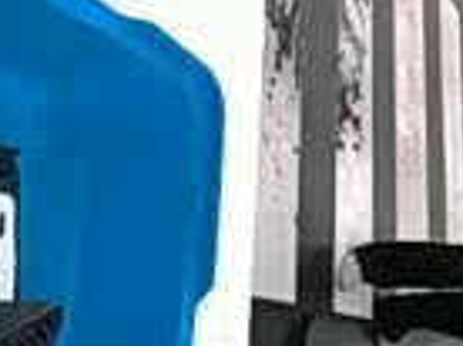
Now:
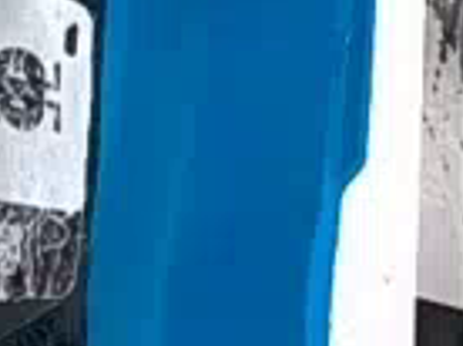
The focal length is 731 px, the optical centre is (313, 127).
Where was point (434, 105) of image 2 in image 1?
[269, 113]
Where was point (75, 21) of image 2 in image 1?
[3, 209]
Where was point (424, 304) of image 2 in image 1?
[258, 302]
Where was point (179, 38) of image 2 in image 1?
[68, 182]
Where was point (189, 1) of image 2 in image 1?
[76, 152]
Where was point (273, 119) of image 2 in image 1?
[144, 250]
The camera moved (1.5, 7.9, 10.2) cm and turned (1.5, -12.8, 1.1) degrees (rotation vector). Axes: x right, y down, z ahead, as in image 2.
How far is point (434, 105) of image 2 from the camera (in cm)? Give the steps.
Same point in image 1: (269, 113)
Lens distortion: small
Without the rotation = (269, 113) rotated by (-1.5, 12.8, -1.1) degrees = (433, 131)
Disparity in y = 131 - 105 = 26 px
Pixels from centre = 131 - 127 = 4 px
Depth = (focal length * move down - pixels from centre * move ahead) / disparity = (731 * 7.9 - 4 * 10.2) / 26 = (5774.9 - 40.8) / 26 = 5734.1 / 26 = 220.5 cm
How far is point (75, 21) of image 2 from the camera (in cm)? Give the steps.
Same point in image 1: (3, 209)
Lens distortion: small
Without the rotation = (3, 209) rotated by (-1.5, 12.8, -1.1) degrees = (183, 227)
Disparity in y = 227 - 21 = 206 px
Pixels from centre = 227 - 127 = 100 px
Depth = (focal length * move down - pixels from centre * move ahead) / disparity = (731 * 7.9 - 100 * 10.2) / 206 = (5774.9 - 1020) / 206 = 4754.9 / 206 = 23.1 cm
